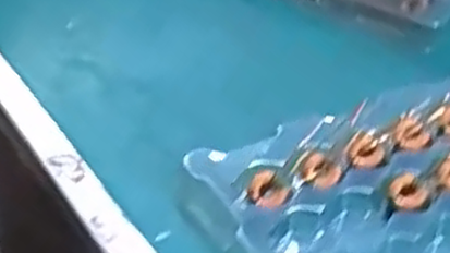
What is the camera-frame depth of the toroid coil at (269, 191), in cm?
40.7
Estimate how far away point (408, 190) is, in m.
0.413
